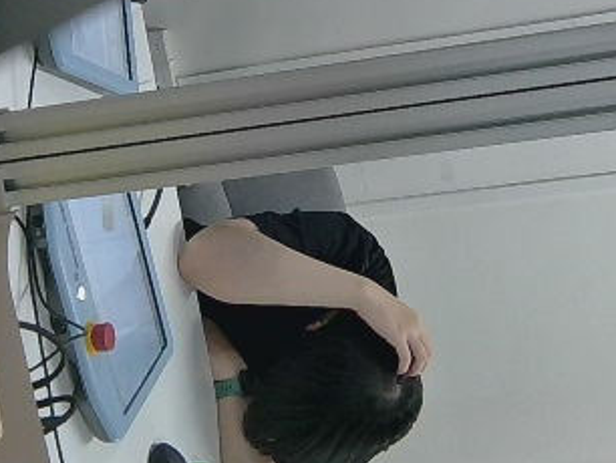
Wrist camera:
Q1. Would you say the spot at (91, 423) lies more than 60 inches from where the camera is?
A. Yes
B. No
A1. B.

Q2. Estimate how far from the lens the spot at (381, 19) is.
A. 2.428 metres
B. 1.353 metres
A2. A.

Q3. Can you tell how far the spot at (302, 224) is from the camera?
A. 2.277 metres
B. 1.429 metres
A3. B.

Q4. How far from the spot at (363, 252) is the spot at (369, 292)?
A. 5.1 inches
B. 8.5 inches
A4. A.

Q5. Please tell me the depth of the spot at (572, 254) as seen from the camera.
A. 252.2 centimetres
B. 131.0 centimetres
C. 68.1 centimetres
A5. A.

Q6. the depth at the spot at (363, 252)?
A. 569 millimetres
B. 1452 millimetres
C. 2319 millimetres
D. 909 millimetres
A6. B.

